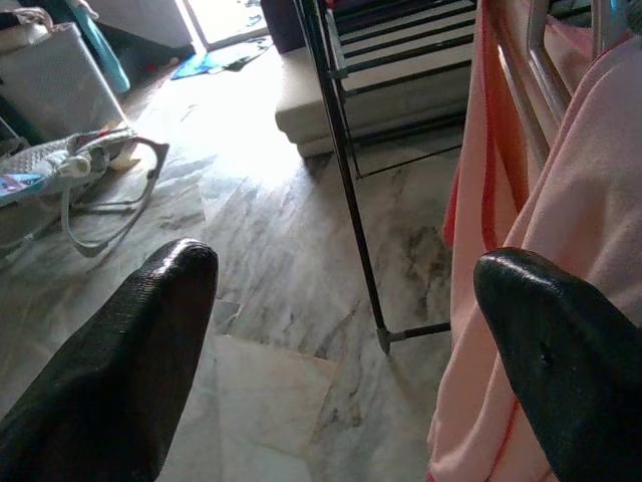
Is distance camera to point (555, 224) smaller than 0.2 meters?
Yes

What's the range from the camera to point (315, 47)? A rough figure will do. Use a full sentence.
The distance between the lens and point (315, 47) is 0.57 meters.

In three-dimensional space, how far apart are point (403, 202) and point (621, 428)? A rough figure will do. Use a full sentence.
Taking depth into account, point (403, 202) and point (621, 428) are 1.06 meters apart.

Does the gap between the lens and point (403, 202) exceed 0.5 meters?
Yes

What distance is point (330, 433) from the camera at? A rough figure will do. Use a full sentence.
From the lens, point (330, 433) is about 0.73 meters away.

